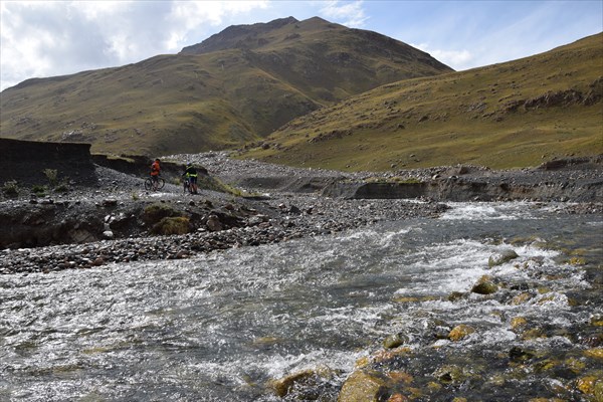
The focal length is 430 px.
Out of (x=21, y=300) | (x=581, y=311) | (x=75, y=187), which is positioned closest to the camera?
(x=581, y=311)

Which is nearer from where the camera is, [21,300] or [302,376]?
[302,376]

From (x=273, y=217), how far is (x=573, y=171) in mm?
28605

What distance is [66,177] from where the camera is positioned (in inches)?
1314

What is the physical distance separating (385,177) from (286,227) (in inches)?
1260

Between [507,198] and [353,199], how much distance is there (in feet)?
53.4

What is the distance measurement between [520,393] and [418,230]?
19640mm

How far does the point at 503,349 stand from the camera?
1005cm

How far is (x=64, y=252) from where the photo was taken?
21422mm

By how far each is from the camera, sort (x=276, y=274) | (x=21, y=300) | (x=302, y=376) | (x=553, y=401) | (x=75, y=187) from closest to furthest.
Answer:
(x=553, y=401) < (x=302, y=376) < (x=21, y=300) < (x=276, y=274) < (x=75, y=187)

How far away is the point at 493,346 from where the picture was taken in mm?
10219

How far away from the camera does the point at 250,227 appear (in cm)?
2830

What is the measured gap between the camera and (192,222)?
27.5 metres

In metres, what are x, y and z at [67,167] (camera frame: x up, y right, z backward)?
(2.73, -18.96, -34.75)

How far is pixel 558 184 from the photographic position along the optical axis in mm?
37594

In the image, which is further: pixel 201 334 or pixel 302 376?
pixel 201 334

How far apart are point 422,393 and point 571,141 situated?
54435mm

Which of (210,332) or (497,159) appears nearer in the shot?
(210,332)

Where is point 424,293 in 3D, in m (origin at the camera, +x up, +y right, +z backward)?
(-3.15, 4.17, -14.52)

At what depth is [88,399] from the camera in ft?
29.2

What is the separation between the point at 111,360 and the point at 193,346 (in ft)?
6.65

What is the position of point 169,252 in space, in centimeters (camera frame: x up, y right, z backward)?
(-267, -681, -2206)

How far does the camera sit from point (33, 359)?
10828mm
